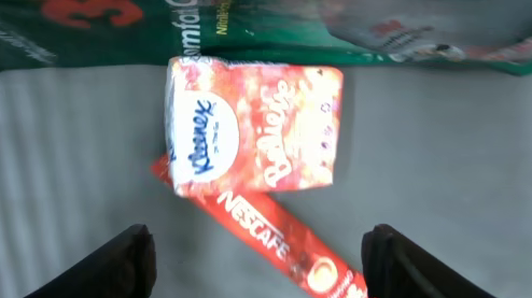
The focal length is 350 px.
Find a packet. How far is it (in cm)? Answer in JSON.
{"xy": [252, 112], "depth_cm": 14.1}
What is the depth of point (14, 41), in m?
0.128
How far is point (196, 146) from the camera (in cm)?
13.7
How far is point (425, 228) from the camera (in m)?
0.199
